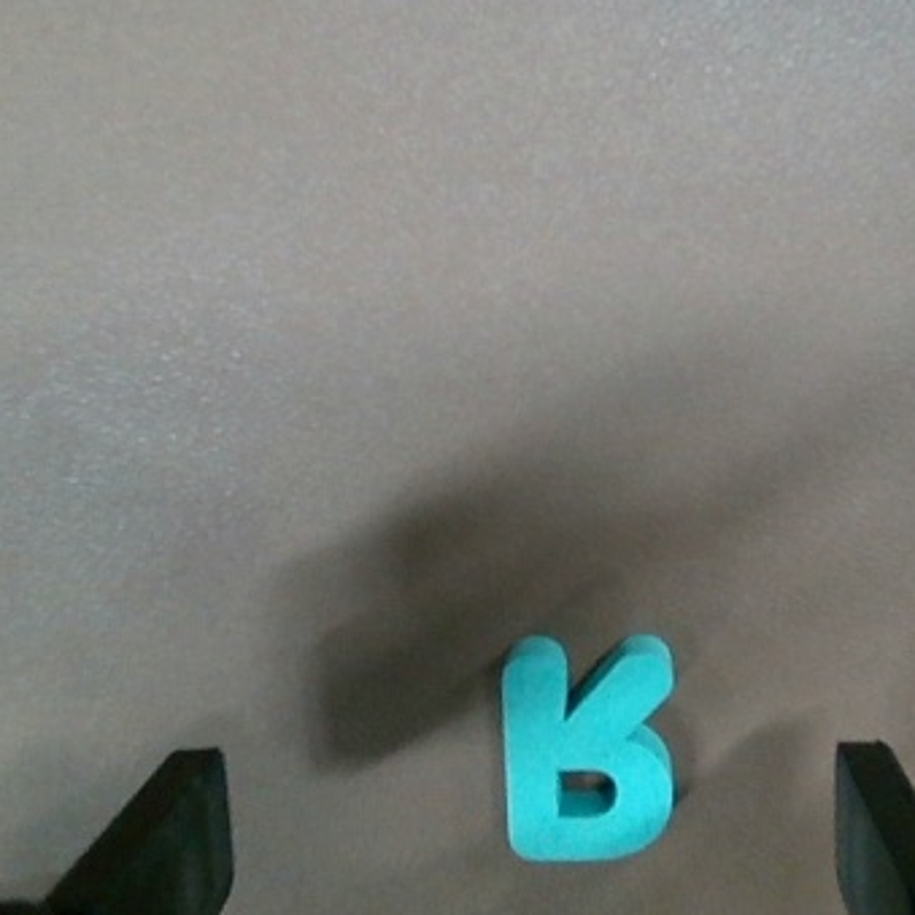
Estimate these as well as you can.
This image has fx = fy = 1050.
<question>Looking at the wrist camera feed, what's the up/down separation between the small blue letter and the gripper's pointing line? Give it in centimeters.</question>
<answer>0.6 up</answer>
